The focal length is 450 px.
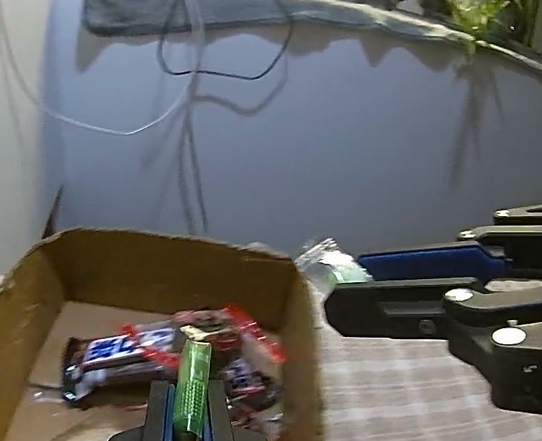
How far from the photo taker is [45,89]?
0.534m

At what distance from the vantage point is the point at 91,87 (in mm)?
611

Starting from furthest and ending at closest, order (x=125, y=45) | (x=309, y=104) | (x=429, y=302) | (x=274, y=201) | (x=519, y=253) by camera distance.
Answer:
1. (x=274, y=201)
2. (x=309, y=104)
3. (x=125, y=45)
4. (x=519, y=253)
5. (x=429, y=302)

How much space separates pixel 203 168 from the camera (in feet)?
2.356

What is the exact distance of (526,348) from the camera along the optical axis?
86mm

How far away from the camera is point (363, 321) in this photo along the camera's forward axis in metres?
0.143

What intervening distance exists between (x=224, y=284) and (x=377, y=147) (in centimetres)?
54.7

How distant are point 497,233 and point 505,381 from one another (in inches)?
3.21

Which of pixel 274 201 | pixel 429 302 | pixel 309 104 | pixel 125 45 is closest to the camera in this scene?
pixel 429 302

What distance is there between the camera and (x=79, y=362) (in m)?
0.227

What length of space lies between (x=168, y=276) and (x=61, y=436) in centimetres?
13.3

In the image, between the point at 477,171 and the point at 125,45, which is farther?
the point at 477,171

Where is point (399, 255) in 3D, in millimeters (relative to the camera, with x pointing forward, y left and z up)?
(166, -49, -12)

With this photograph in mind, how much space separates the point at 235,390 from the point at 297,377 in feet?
0.116

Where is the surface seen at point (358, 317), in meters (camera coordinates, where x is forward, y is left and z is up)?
(0.143, -0.029, -0.031)

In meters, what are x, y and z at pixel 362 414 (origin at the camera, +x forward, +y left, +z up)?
(0.260, -0.061, -0.118)

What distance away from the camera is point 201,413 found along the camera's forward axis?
3.95 inches

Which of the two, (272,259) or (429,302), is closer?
(429,302)

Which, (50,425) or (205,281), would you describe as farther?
(205,281)

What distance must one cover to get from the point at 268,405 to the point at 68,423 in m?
0.115

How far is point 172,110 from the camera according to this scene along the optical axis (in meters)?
0.659

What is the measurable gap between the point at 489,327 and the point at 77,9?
2.070 ft

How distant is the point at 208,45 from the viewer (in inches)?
24.37
